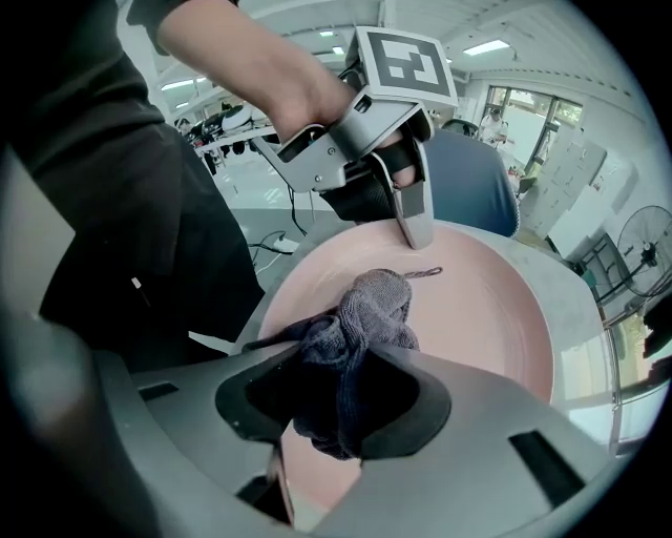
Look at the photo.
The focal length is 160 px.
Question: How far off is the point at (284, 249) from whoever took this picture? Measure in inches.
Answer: 48.7 in.

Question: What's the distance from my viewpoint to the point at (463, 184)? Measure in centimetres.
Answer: 33.7 cm.

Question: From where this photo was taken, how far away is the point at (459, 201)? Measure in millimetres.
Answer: 360 mm.

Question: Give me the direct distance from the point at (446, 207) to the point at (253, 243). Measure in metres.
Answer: 1.408 m.

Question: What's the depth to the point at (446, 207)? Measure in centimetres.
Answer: 37.9 cm.

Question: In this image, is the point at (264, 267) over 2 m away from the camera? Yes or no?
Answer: No.

